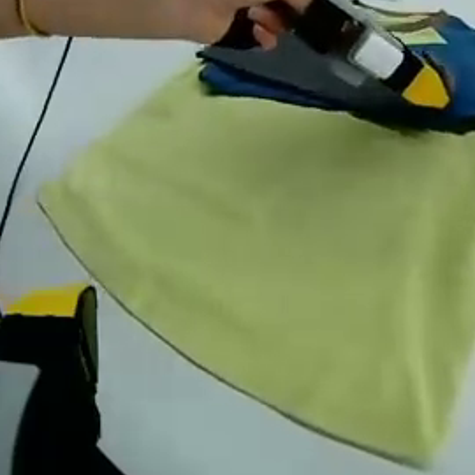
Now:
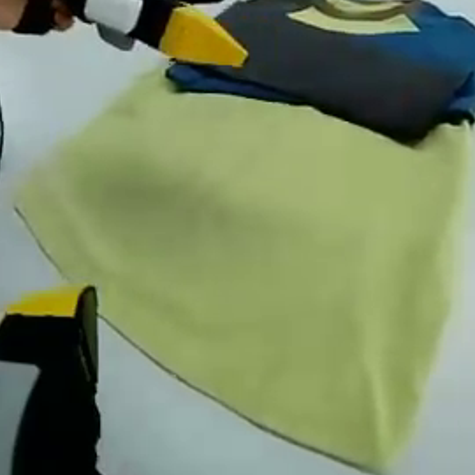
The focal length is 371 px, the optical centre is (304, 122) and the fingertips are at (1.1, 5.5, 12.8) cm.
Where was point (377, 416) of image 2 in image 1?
[421, 411]
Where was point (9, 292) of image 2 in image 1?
[21, 289]
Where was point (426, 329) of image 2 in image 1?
[466, 328]
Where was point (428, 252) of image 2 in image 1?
[464, 254]
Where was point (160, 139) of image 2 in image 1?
[194, 140]
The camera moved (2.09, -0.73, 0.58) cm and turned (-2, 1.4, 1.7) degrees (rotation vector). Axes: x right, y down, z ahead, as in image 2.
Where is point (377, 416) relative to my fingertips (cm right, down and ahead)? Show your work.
Same point in image 1: (421, 411)
Lens distortion: too large to triangulate
Depth by eye ≈ 13.6 cm
Right of the camera ≈ 3.6 cm
Down from the camera ≈ 14.3 cm
From the fingertips = (right, down, depth) − fingertips = (3.6, 14.3, 13.6) − (1.1, 5.5, 12.8) = (2.5, 8.8, 0.8) cm
Between the fingers? no
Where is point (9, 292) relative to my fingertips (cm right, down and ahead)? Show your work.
Same point in image 1: (21, 289)
Lens distortion: too large to triangulate
Depth by eye ≈ 20.1 cm
Right of the camera ≈ -23.3 cm
Down from the camera ≈ 13.5 cm
From the fingertips = (right, down, depth) − fingertips = (-23.3, 13.5, 20.1) − (1.1, 5.5, 12.8) = (-24.4, 8.0, 7.3) cm
Between the fingers? no
